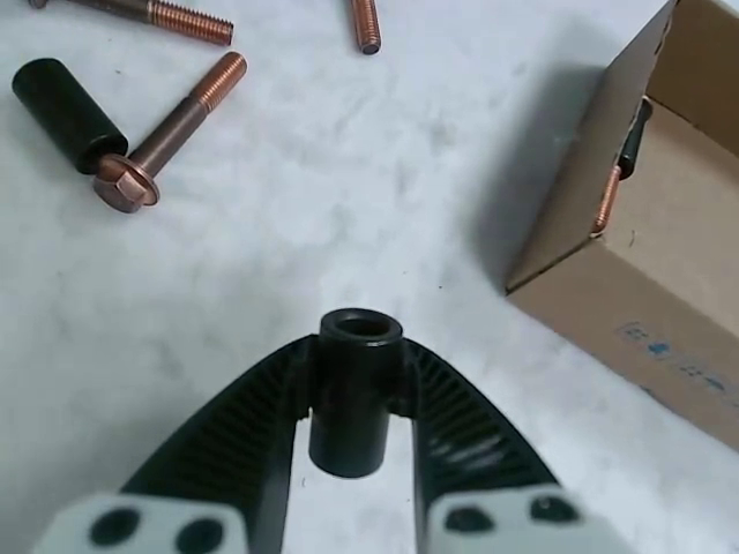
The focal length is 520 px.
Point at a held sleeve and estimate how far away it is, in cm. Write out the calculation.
Location: (352, 410)
Edge pixels: (358, 477), (361, 310)
Size in pixels = √((361 - 358)² + (477 - 310)²) = 167 px
Physical size ≈ 4.1 cm
Distance from the camera = focal length × physical size / size in pixels = 520 × 4.1 / 167 = 12.8 cm
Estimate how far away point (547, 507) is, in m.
0.078
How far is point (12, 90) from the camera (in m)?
0.172
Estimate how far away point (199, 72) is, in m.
0.195
